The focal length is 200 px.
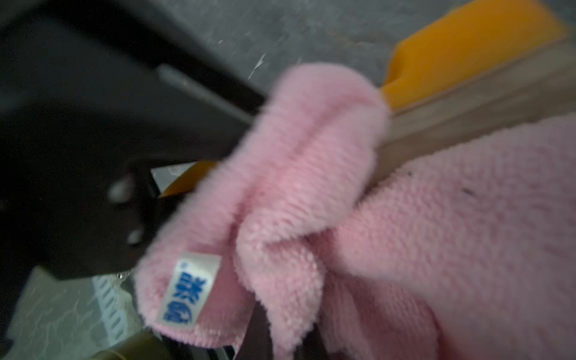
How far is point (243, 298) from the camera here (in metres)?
0.077

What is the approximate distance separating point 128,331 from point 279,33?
309 mm

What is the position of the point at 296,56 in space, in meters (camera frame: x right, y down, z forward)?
(0.013, -0.100, 0.175)

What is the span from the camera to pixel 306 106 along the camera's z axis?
0.187ft

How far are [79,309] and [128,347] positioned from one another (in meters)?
0.135

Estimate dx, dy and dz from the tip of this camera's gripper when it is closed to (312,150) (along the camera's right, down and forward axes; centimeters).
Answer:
(0.4, -5.9, -3.8)

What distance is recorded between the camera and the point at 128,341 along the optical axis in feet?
0.582

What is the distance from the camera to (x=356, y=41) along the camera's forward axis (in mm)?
156

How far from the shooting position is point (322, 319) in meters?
0.070

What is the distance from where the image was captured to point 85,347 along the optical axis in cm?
22.7

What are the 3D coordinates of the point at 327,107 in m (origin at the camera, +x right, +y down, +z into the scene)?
(0.013, -0.019, 0.058)

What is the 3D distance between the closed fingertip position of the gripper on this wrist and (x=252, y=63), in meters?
0.186

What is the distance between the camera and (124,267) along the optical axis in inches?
2.70

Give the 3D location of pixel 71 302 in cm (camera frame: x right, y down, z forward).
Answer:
(-26.1, 14.3, 24.9)

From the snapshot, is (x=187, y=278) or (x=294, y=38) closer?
(x=187, y=278)

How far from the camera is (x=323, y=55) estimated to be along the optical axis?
0.166 metres

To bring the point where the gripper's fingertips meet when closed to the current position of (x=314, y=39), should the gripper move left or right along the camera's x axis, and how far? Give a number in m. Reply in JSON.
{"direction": "right", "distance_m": 0.023}

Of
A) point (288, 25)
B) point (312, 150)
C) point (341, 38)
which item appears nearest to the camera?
point (312, 150)

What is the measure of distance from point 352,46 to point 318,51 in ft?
0.090

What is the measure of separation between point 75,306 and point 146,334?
13.8 centimetres

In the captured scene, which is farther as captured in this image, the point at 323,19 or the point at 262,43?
the point at 262,43

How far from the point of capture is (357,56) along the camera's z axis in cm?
15.5

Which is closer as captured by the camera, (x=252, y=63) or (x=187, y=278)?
(x=187, y=278)

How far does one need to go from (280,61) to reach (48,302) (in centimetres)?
41.2

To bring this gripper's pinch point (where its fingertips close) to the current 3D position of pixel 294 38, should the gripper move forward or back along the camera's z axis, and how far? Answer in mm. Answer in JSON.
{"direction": "forward", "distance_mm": 84}

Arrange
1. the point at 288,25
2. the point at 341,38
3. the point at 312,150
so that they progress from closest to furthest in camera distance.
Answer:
the point at 312,150
the point at 341,38
the point at 288,25

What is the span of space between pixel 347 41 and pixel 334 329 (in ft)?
0.583
